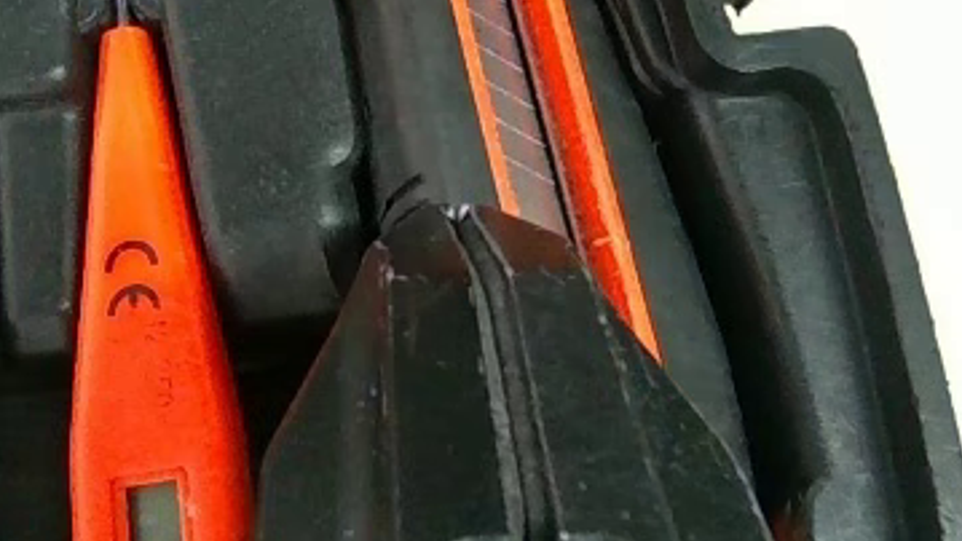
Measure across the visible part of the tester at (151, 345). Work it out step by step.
Real size ≈ 1.5 cm
Edges: (76, 345), (223, 345)
Apparent size = 223 - 76 = 147 px
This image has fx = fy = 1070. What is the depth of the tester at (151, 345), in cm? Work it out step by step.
Distance = focal length * real size / apparent size = 1070 * 1.5 / 147 = 10.9 cm
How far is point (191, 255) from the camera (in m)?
0.110
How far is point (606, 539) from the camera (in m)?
0.059
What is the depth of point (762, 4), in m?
0.145
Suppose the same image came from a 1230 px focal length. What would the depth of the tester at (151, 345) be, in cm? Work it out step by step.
Distance = focal length * real size / apparent size = 1230 * 1.5 / 147 = 12.6 cm
